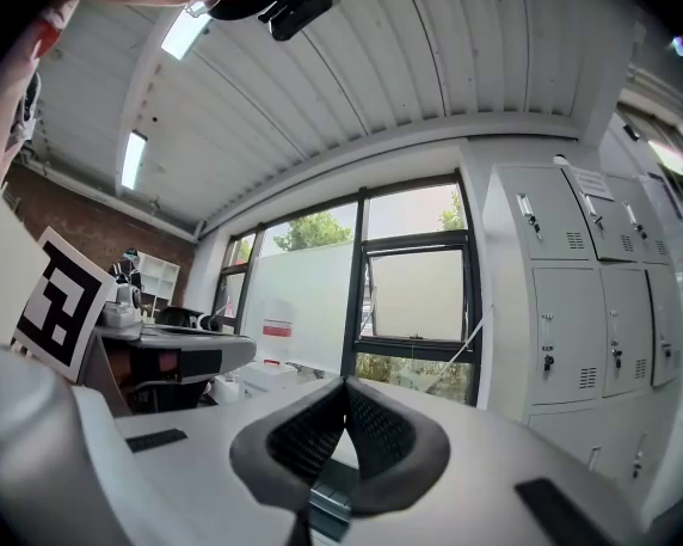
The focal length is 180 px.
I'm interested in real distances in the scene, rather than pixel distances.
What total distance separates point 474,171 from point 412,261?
2.688 ft

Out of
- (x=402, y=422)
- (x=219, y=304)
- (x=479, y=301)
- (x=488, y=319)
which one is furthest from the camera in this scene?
(x=219, y=304)

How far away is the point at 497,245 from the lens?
670mm

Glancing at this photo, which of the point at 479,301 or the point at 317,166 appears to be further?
the point at 317,166

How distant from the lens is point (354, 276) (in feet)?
4.883

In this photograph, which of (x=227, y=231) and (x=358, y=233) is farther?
(x=227, y=231)

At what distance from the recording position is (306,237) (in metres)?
2.080

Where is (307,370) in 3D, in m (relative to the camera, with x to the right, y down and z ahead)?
(-0.332, 0.927, 1.564)

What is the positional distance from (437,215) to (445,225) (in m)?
0.121

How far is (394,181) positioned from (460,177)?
0.605 meters

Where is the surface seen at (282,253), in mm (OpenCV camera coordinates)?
(-723, -239, 2170)

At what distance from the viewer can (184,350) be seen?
0.318 ft

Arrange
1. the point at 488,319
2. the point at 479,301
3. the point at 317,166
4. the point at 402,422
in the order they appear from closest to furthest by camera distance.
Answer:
the point at 402,422
the point at 488,319
the point at 479,301
the point at 317,166

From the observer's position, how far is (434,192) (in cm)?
147.0

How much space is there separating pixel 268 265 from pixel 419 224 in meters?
1.818

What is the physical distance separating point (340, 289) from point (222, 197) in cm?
247.6

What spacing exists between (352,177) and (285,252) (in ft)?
3.712

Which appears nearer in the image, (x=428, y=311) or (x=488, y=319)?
(x=488, y=319)

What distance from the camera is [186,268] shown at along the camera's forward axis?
302.3cm

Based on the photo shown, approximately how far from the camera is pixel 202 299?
8.314ft

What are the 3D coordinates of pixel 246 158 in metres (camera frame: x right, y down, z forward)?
(-1.101, -1.349, 1.818)

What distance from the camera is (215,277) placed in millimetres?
2763

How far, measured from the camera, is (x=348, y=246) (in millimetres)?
1709
